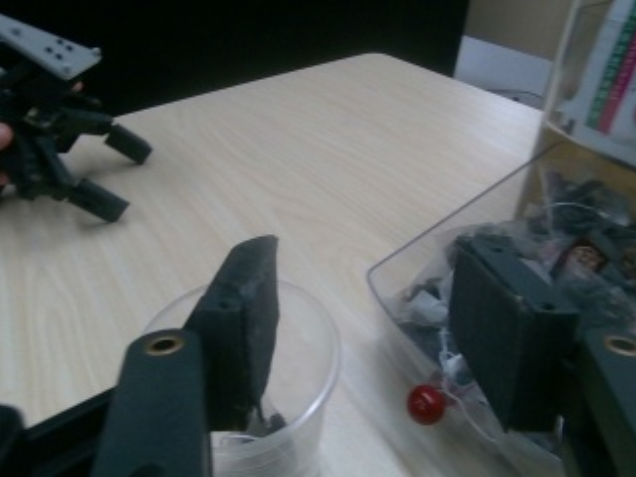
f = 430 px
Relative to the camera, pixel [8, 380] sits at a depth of 24.3 centimetres.
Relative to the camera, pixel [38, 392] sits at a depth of 23.8 centimetres.
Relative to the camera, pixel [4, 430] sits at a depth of 5.4 centimetres.
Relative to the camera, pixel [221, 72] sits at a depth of 91.5 centimetres.
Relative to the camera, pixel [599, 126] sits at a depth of 20.6 centimetres.
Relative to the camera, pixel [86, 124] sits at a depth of 38.7 centimetres.
